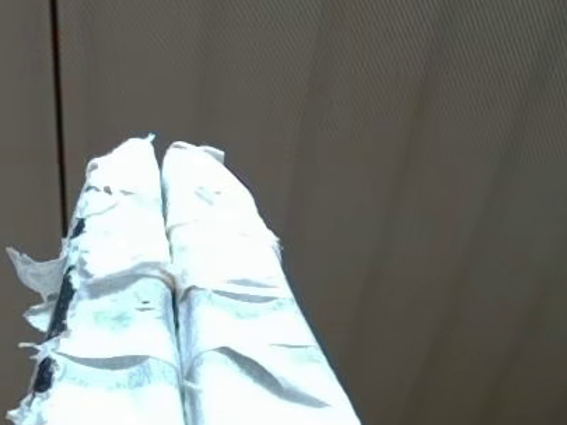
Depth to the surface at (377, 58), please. 18.0 inches
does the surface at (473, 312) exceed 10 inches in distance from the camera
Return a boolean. true
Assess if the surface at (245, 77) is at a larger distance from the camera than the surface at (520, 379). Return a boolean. false
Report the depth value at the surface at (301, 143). 19.1 inches
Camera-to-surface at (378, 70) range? 18.2 inches
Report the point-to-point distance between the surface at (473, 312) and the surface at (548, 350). 2.7 inches
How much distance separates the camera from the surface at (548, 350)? 24.8 inches
